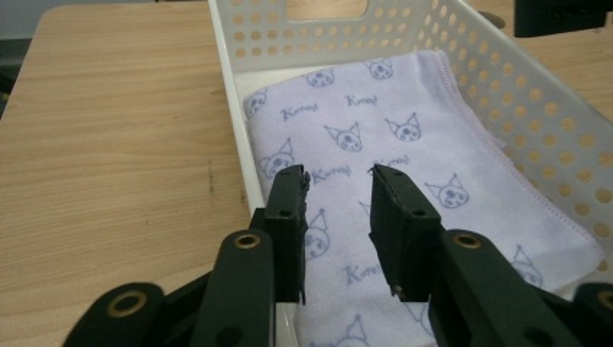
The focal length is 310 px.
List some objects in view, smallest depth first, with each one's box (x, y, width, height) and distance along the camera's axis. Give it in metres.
- white plastic basket: [210, 0, 403, 282], 0.202 m
- white cloth: [244, 51, 357, 296], 0.241 m

